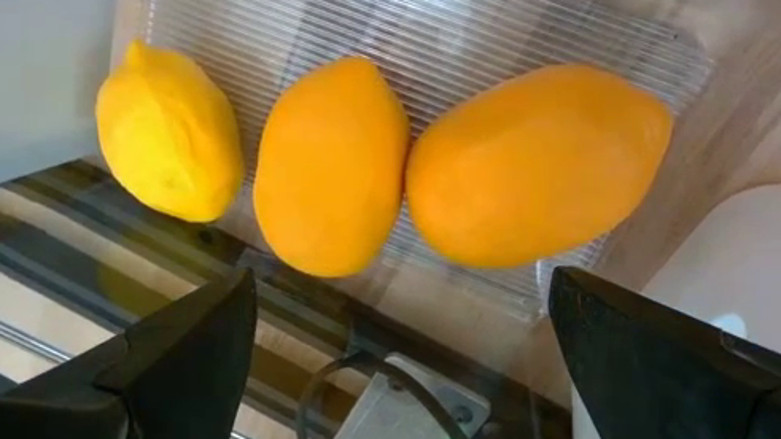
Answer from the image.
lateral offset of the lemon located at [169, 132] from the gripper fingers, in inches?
Should be 3.0 inches to the left.
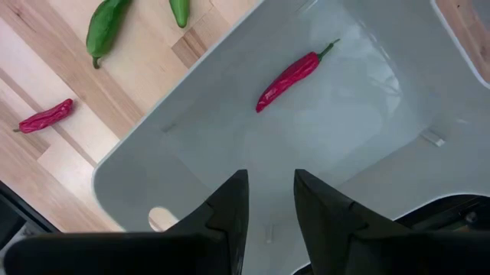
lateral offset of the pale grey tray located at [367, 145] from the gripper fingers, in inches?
Should be 3.1 inches to the right.
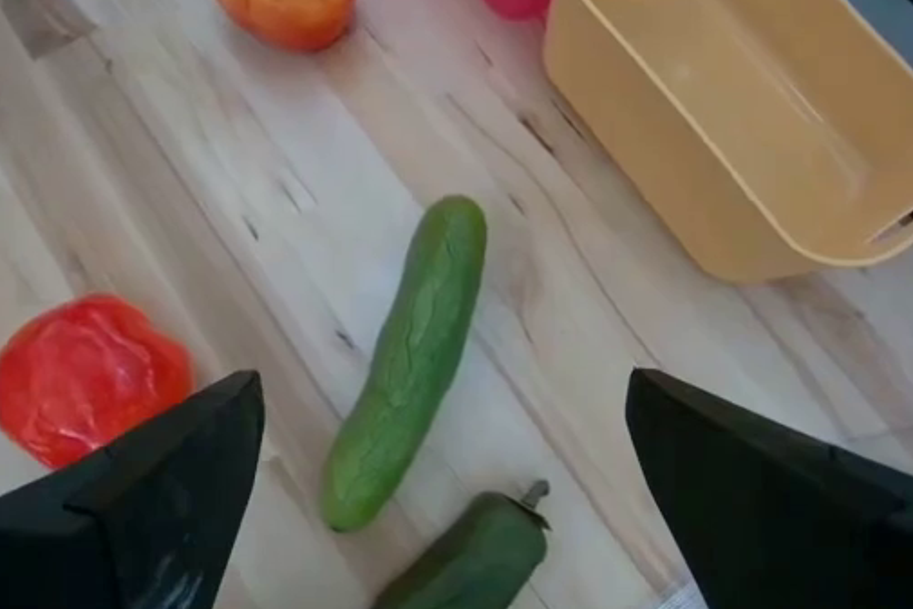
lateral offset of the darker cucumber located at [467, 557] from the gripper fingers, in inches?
Should be 0.8 inches to the right.
